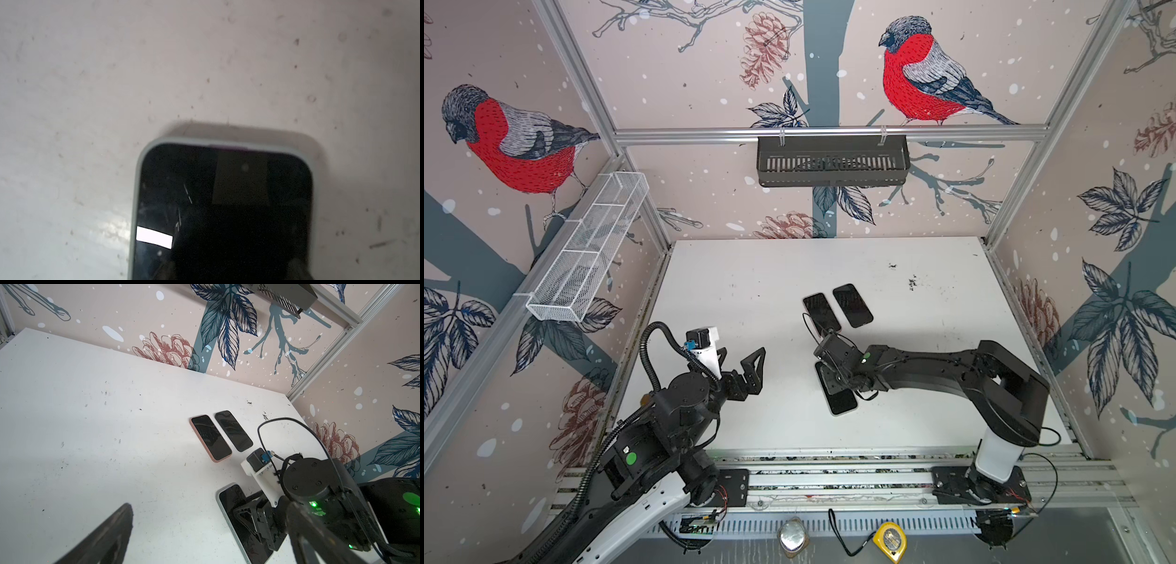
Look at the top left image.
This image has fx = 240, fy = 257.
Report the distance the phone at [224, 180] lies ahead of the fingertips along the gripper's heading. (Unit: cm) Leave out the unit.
1.1
